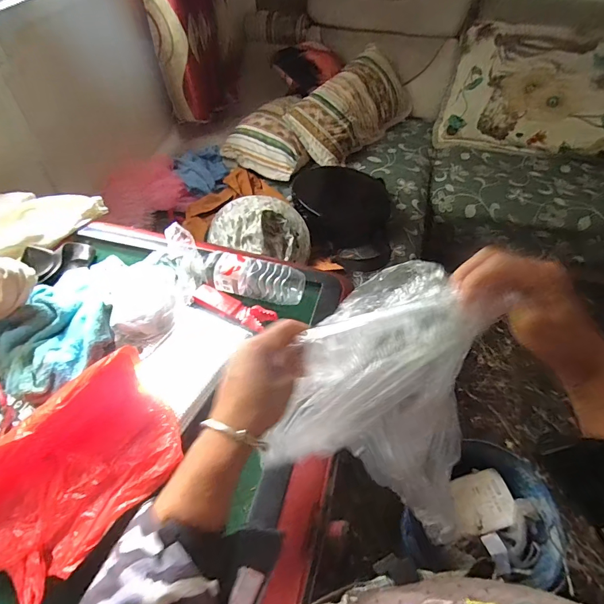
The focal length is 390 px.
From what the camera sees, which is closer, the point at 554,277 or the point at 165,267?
the point at 554,277

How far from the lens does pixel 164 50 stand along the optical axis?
1.288m

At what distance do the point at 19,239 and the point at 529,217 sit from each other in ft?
5.422

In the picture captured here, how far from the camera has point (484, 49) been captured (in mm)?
1611

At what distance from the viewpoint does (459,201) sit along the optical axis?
1558 mm

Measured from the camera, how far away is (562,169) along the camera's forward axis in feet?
5.347

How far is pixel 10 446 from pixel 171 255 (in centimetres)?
40.0

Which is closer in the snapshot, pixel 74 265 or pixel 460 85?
pixel 74 265

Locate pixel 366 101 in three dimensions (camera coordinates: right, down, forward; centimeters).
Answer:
(27.5, -86.2, 165.8)

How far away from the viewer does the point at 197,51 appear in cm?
133.9

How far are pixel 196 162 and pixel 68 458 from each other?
116.9cm

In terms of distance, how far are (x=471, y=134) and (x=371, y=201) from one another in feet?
2.305

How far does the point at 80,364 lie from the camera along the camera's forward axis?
56.6 cm

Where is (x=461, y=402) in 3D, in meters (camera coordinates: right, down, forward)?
(0.602, 0.379, 1.455)

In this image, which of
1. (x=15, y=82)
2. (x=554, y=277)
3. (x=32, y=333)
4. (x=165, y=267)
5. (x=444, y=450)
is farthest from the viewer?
(x=15, y=82)

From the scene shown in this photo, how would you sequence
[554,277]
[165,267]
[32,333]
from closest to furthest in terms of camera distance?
[554,277]
[32,333]
[165,267]

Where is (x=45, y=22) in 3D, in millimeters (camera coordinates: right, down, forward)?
(-714, -779, 1088)

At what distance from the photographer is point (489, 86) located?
1.652m

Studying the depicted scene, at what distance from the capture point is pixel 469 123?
1.714 metres

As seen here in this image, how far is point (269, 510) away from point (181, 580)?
0.884ft

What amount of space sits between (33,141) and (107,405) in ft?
3.495

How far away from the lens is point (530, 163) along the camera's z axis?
65.97 inches

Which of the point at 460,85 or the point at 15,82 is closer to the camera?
the point at 15,82
